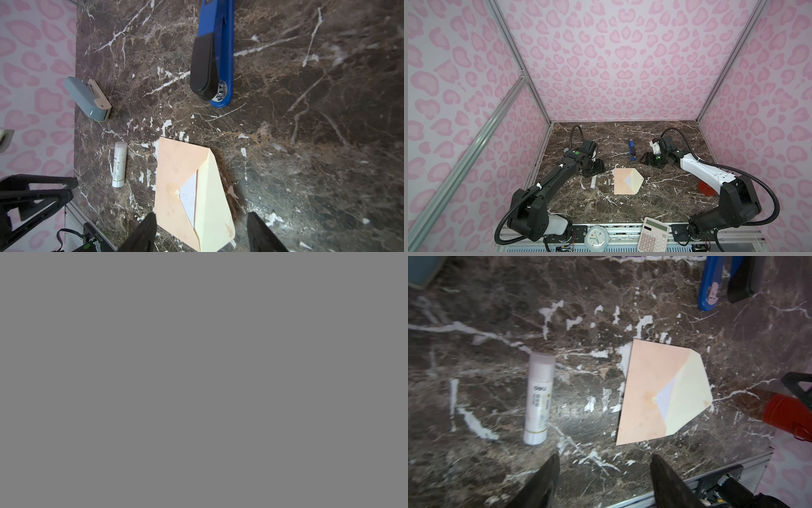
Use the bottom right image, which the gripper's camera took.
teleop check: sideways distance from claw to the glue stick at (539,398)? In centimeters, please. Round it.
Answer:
7 centimeters left
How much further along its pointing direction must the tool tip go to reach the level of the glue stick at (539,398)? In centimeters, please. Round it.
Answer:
around 7 centimeters
